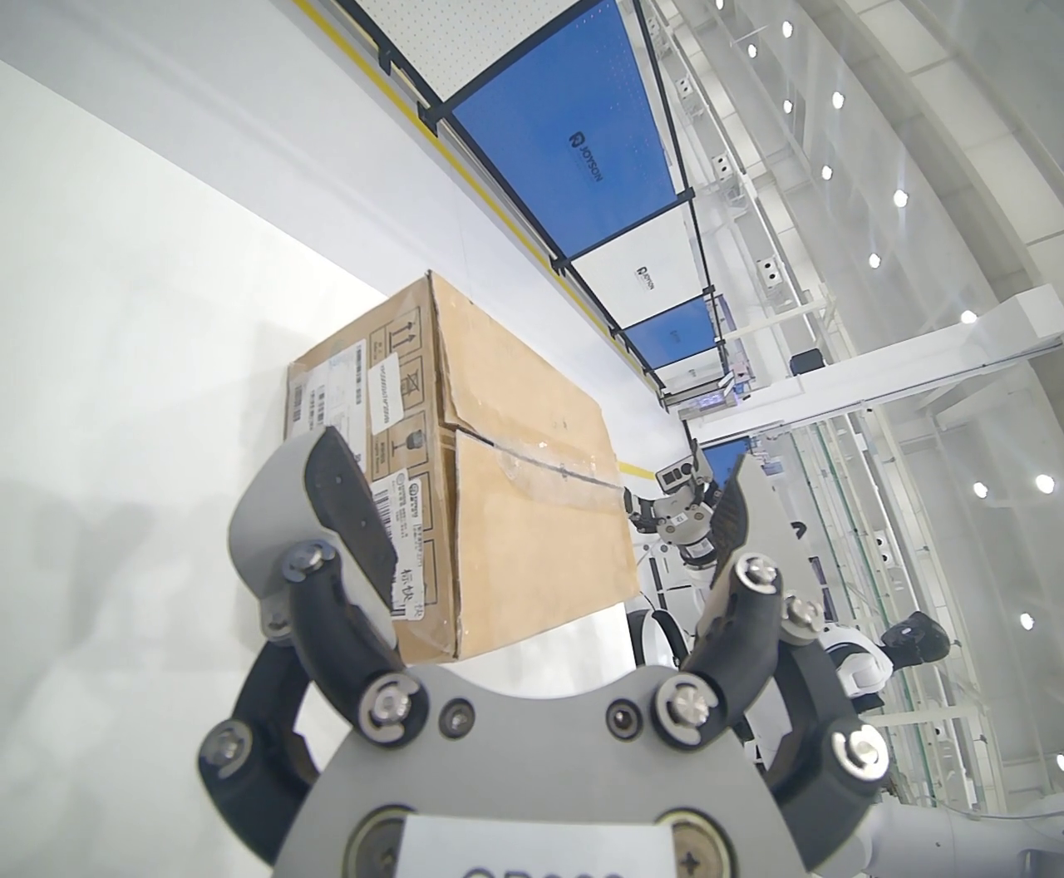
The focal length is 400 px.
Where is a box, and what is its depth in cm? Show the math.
Location: (485, 458)
Edge pixels: (381, 304), (550, 627)
Size in the image = sqrt((550 - 381)**2 + (627 - 304)**2) = 365 px
Real size ~ 25.5 cm
Depth = focal length * real size / size in the image = 400 * 25.5 / 365 = 27.9 cm
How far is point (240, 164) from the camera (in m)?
1.003
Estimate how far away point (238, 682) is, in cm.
24.1
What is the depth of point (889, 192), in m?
4.790
